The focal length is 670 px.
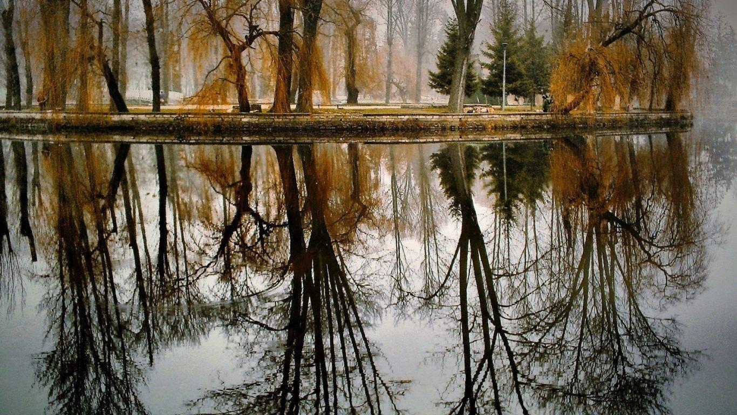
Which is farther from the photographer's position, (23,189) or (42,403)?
(23,189)

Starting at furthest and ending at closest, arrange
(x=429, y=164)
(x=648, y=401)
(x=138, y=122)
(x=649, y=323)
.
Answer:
(x=138, y=122) > (x=429, y=164) > (x=649, y=323) > (x=648, y=401)

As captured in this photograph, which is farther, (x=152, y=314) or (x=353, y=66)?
(x=353, y=66)

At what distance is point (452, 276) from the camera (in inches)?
240

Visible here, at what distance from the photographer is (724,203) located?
10102 millimetres

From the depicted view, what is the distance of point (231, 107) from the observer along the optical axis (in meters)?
31.3

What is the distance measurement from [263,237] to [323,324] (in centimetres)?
290

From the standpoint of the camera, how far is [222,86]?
2125 centimetres

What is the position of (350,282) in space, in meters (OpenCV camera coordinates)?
(-0.15, 0.65, 5.79)

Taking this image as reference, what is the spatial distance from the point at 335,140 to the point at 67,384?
17960 mm

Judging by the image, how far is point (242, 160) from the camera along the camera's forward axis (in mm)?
15148

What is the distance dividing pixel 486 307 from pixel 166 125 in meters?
20.5

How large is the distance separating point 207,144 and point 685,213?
14.2m

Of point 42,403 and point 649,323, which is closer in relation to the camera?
point 42,403

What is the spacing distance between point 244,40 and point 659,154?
527 inches

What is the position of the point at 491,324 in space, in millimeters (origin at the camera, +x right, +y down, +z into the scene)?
(902, 859, 4918)

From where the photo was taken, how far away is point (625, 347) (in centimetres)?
449

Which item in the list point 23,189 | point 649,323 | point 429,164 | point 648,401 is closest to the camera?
point 648,401

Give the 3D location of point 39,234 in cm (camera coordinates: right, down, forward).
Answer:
(-390, 32, 792)

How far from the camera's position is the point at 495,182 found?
1191 centimetres

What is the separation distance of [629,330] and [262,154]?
12547 millimetres

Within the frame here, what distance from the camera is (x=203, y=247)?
24.0 feet

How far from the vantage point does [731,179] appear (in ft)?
41.9
